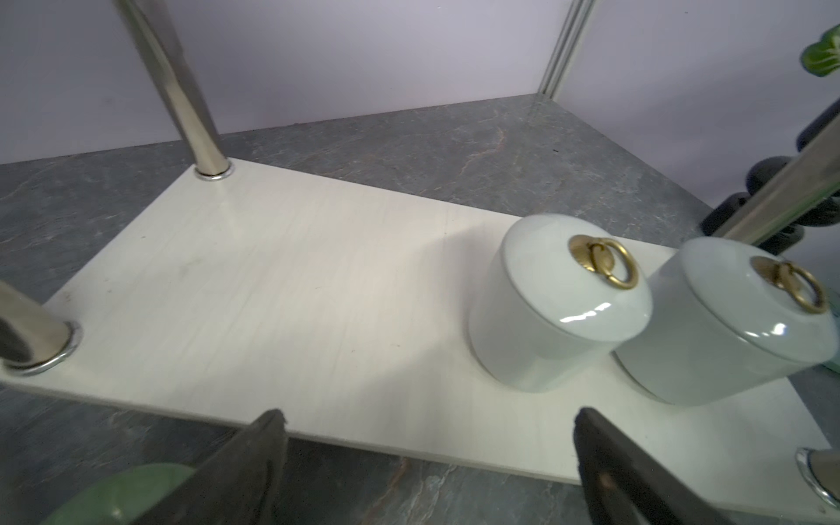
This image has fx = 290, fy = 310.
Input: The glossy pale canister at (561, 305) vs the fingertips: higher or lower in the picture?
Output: Higher.
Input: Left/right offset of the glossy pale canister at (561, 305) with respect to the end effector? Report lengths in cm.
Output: 5.9 centimetres right.
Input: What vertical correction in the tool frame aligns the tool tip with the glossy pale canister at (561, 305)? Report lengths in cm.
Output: 1.4 centimetres up.
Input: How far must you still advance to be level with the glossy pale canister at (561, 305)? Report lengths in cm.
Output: 4.3 centimetres.
